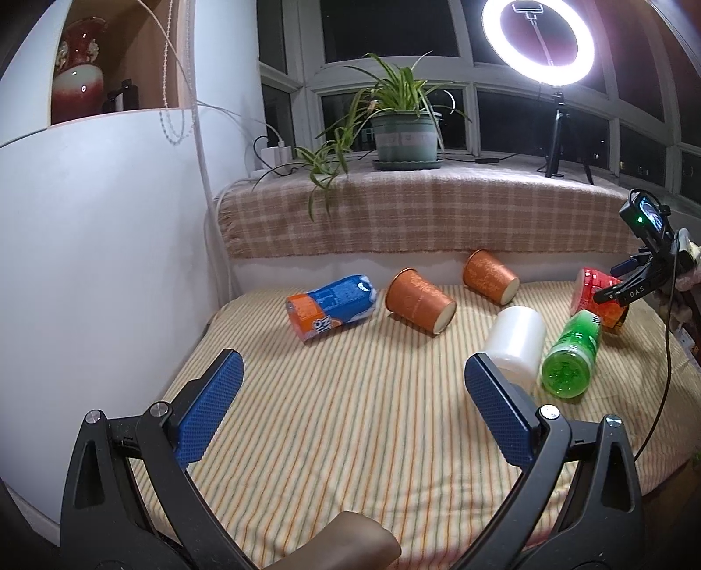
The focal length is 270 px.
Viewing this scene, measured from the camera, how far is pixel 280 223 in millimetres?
462

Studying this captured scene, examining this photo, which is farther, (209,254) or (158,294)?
(209,254)

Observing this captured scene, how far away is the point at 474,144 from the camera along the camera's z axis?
95.8cm

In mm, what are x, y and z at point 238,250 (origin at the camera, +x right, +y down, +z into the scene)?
(-224, -57, 502)

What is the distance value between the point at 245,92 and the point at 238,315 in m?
0.54

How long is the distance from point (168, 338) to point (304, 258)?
0.28 meters

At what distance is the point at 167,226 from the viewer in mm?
364

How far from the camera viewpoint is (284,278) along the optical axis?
1.707 feet

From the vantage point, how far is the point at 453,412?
24.1 cm

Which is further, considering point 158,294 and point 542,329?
point 158,294

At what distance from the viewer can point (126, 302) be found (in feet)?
0.93

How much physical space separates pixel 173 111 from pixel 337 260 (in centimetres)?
41.8

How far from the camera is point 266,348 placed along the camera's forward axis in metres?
0.36

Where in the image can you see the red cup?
(586, 290)

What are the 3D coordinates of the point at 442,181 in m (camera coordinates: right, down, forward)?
(0.142, -0.154, 0.389)

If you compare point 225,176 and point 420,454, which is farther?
point 225,176

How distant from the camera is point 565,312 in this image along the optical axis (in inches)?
13.43

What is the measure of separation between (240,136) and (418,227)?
0.46 m
